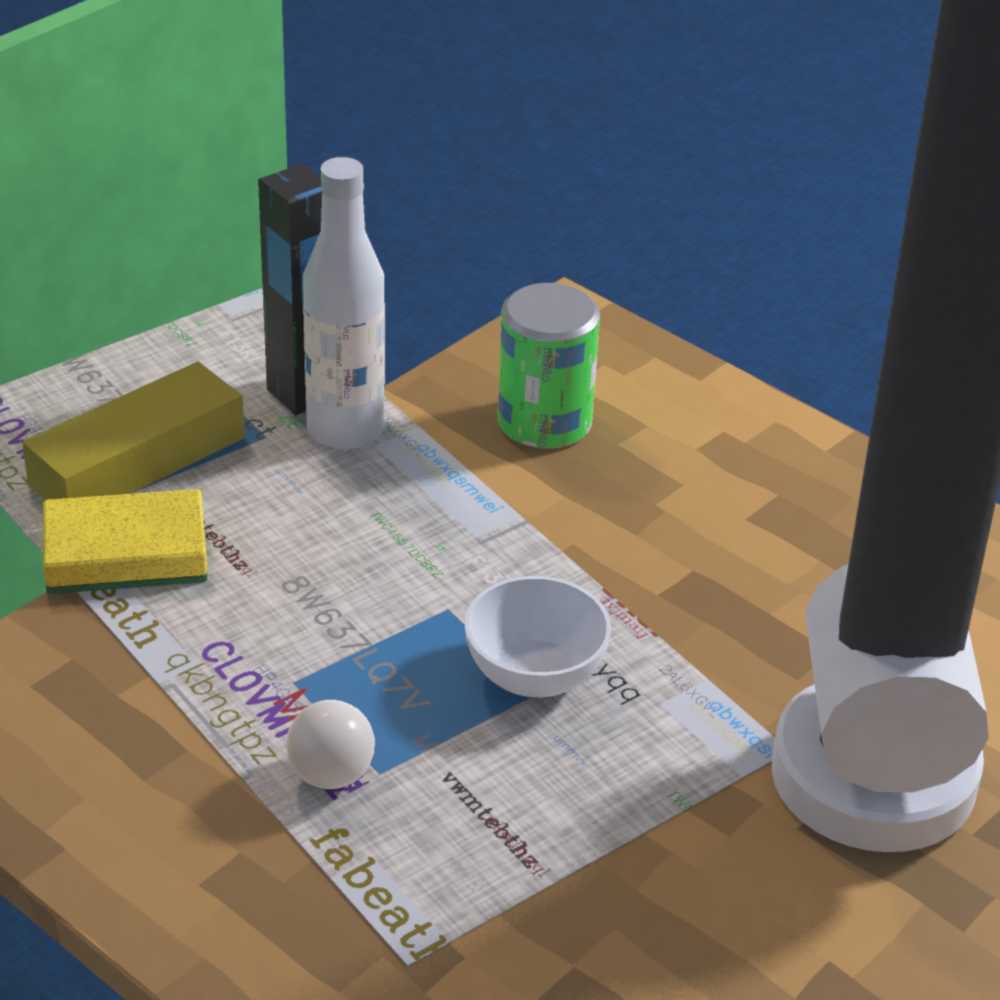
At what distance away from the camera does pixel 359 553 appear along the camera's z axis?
1633mm

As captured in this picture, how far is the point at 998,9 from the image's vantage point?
108.6cm

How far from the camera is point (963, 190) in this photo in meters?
1.151

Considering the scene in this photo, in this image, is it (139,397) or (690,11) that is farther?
(690,11)

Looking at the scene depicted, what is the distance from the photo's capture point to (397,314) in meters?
2.930

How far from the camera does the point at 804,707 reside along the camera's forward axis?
4.841ft

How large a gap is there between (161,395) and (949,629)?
654mm

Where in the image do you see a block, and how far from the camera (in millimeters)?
[136, 437], 1663 millimeters

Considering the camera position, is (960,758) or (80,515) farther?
(80,515)

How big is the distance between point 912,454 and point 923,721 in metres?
0.192

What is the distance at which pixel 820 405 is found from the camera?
2808mm

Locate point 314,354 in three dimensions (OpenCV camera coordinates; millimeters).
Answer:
(-139, -109, 1680)

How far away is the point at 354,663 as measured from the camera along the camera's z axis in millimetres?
1544

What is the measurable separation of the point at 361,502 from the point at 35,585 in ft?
1.889

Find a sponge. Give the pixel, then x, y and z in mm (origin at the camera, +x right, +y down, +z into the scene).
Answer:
[123, 541], at (-266, 29, 1591)

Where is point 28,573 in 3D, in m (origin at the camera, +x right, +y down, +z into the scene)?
(-0.445, 0.069, 2.121)

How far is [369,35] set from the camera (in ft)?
11.524

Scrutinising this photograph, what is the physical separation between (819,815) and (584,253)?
67.71 inches

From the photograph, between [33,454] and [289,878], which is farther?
[33,454]
